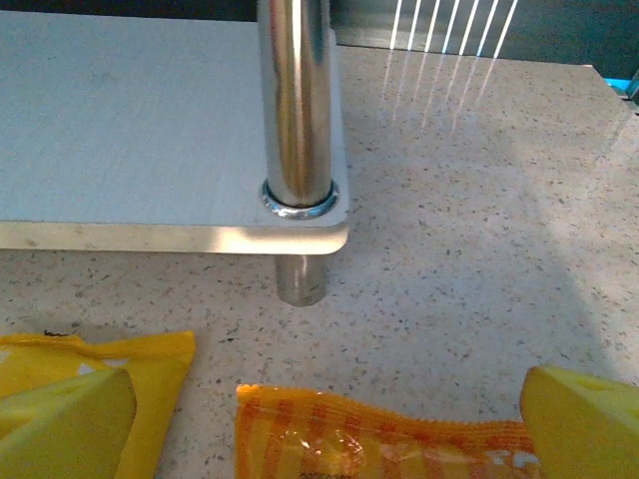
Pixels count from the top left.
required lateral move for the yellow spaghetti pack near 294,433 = left
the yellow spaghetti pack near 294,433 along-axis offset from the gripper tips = 1.0 inches
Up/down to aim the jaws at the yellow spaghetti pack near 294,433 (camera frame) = down
